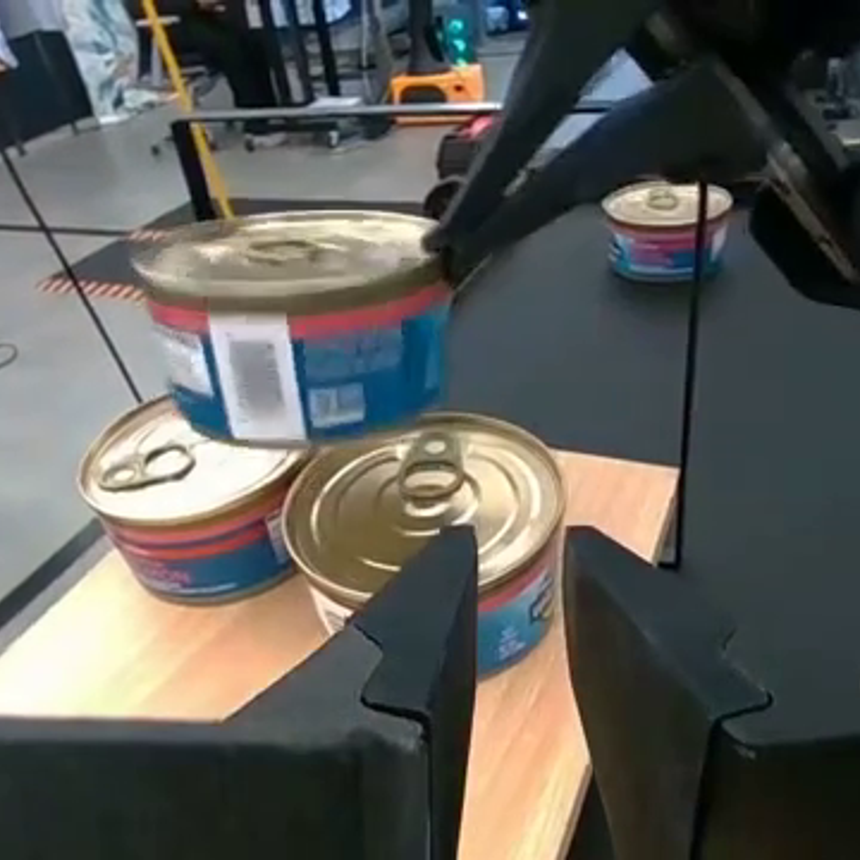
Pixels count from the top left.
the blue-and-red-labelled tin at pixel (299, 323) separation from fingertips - 3.8in
